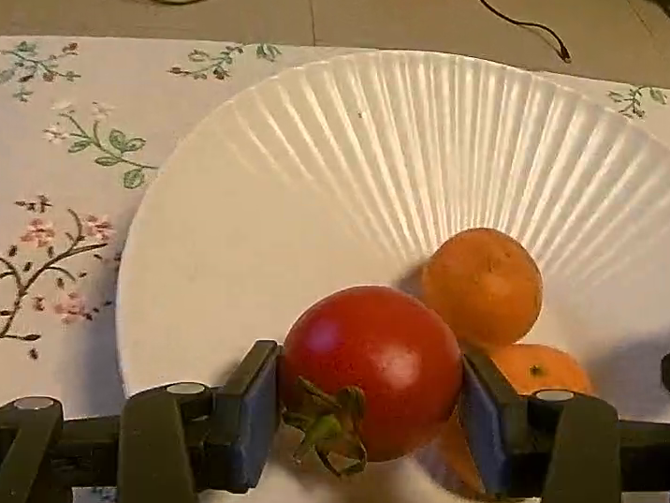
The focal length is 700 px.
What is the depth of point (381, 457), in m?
0.134
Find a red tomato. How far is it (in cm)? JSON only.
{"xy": [371, 364], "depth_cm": 13.0}
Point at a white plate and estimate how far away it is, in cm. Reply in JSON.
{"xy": [345, 166], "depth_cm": 22.6}
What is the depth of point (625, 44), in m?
1.065
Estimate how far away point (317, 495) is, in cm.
15.5
